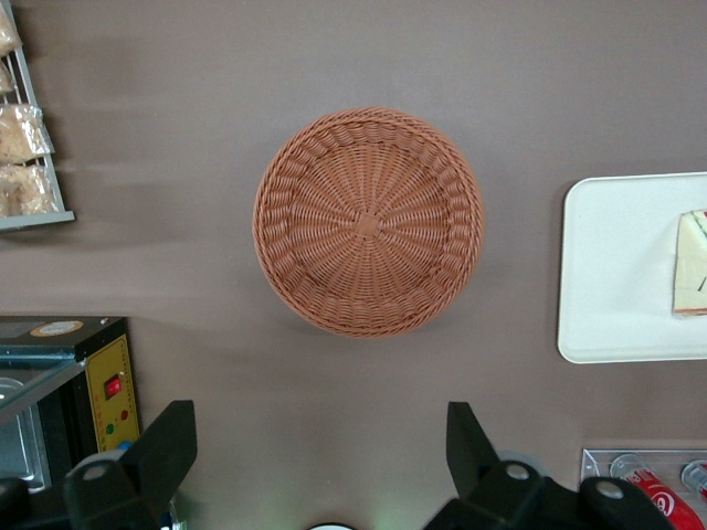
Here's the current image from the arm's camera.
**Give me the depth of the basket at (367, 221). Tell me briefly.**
23.1 inches.

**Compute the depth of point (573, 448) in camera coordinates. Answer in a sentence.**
The depth is 26.0 inches.

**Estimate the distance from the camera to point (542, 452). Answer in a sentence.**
I'd estimate 26.1 inches.

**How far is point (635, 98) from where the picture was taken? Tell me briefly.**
Close to 21.7 inches.

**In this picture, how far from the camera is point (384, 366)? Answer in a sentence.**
The camera is 25.3 inches from point (384, 366).

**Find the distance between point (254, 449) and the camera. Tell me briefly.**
26.9 inches.

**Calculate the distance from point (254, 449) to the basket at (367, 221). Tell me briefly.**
roughly 16.1 inches

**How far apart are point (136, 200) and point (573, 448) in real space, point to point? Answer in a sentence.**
I get 29.6 inches.

